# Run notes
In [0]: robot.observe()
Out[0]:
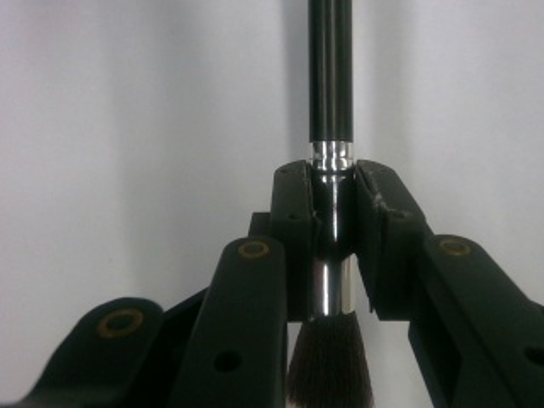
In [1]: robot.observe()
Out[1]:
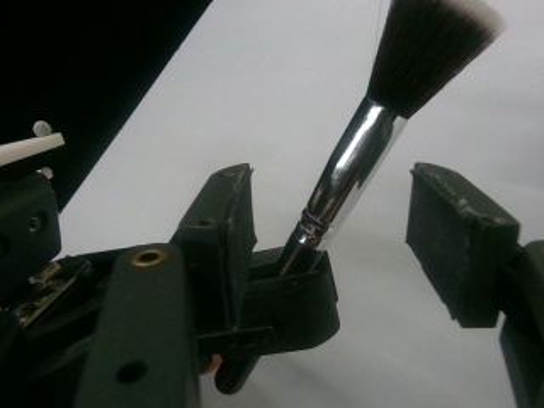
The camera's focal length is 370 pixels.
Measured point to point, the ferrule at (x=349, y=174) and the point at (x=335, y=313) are 4.7 centimeters apart.
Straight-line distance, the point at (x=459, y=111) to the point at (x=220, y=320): 20.5 centimeters.
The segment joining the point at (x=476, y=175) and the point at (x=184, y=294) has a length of 18.4 centimeters.
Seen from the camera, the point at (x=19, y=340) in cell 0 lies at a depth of 15.2 centimeters.
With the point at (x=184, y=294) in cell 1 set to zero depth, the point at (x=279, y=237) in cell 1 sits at 18.5 centimeters.
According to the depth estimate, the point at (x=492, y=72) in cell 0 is 12.8 centimeters from the camera.
